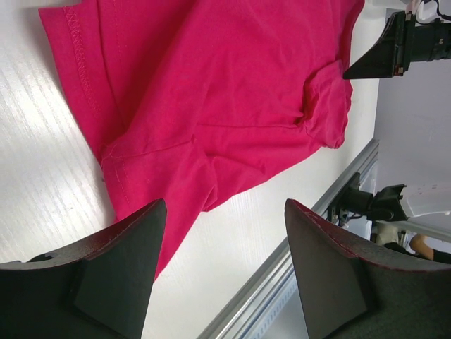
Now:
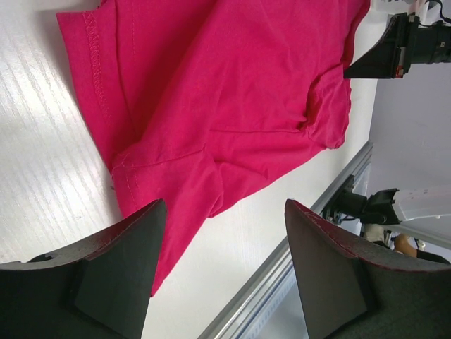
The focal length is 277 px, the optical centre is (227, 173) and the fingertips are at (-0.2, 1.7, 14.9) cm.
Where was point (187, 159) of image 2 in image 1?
[175, 150]
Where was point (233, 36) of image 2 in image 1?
[219, 30]
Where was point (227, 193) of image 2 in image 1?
[222, 186]
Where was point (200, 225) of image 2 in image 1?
[195, 219]
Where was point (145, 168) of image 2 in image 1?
[132, 159]
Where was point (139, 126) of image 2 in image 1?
[128, 118]
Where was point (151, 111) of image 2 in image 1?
[138, 104]
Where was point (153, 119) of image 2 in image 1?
[139, 110]
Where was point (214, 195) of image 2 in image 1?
[207, 188]
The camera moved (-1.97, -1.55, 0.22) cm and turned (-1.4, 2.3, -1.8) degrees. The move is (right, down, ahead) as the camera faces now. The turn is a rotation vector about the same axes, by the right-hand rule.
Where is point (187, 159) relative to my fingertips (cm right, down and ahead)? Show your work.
Same point in image 1: (175, 150)
Lens distortion: small
Without the rotation = (175, 150) rotated by (1.4, -2.3, 1.8) degrees = (164, 141)
Disparity in x = 164 − 187 = -23 px
Pixels from centre = 164 − 227 = -63 px
Depth = (focal length × move right − pixels from centre × move ahead) ÷ disparity = (277 × (-1.97) − (-63) × 0.22) ÷ (-23) = (-545.69 − (-13.86)) ÷ (-23) = -531.83 ÷ (-23) = 23.1 cm
Right of the camera = (x − centre x) × depth ÷ focal length = (187 − 227) × 23.1 ÷ 277 = -3.3 cm
Down from the camera = (y − centre y) × depth ÷ focal length = (159 − 173) × 23.1 ÷ 277 = -1.2 cm
Offset = (right, down, depth) − fingertips = (-3.3, -1.2, 23.1) − (-0.2, 1.7, 14.9) = (-3.1, -2.9, 8.2) cm
Would the fingertips close on that exact spot? no
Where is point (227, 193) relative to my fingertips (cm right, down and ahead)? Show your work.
Same point in image 1: (222, 186)
Lens distortion: small
Without the rotation = (222, 186) rotated by (1.4, -2.3, 1.8) degrees = (211, 179)
Disparity in x = 211 − 227 = -16 px
Pixels from centre = 211 − 227 = -16 px
Depth = (focal length × move right − pixels from centre × move ahead) ÷ disparity = (277 × (-1.97) − (-16) × 0.22) ÷ (-16) = (-545.69 − (-3.52)) ÷ (-16) = -542.17 ÷ (-16) = 33.9 cm
Right of the camera = (x − centre x) × depth ÷ focal length = (227 − 227) × 33.9 ÷ 277 = 0.0 cm
Down from the camera = (y − centre y) × depth ÷ focal length = (193 − 173) × 33.9 ÷ 277 = 2.4 cm
Offset = (right, down, depth) − fingertips = (0.0, 2.4, 33.9) − (-0.2, 1.7, 14.9) = (0.2, 0.7, 19.0) cm
Would the fingertips close on that exact spot? no
